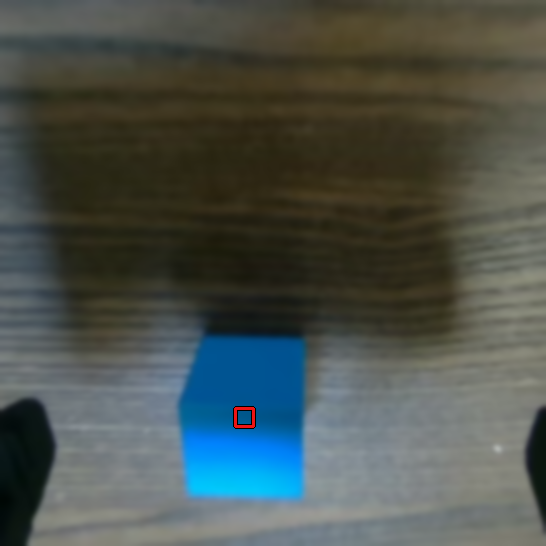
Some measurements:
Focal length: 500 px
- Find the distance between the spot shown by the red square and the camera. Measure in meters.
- 0.100 meters
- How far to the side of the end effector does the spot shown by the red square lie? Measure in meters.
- 0.009 meters to the left
